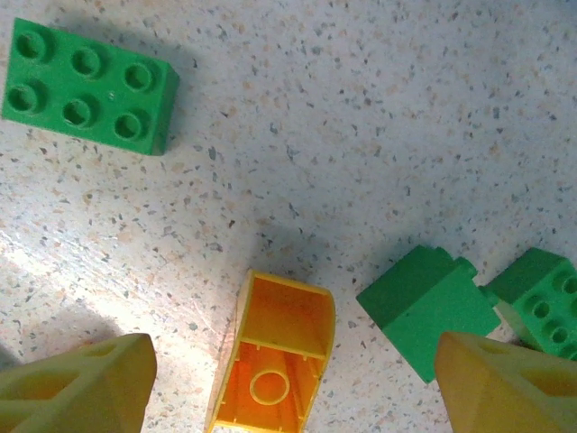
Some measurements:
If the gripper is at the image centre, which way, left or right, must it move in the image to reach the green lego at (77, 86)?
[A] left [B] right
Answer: A
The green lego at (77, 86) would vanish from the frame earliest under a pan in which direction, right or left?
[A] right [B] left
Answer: A
